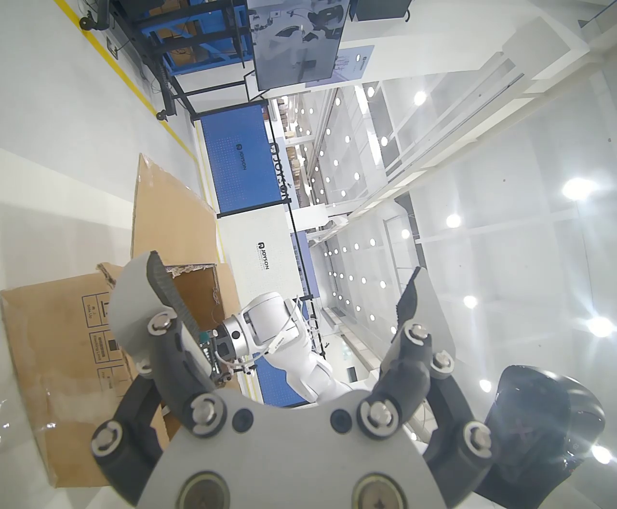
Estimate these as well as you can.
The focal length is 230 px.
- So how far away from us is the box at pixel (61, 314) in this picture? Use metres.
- 0.23 metres.
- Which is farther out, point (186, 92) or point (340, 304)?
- Point (340, 304).
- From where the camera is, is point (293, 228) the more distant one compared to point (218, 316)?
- Yes.
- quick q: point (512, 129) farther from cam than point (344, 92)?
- No.
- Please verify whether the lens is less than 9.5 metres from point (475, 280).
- Yes.
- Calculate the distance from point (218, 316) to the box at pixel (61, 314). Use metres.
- 0.31 metres.
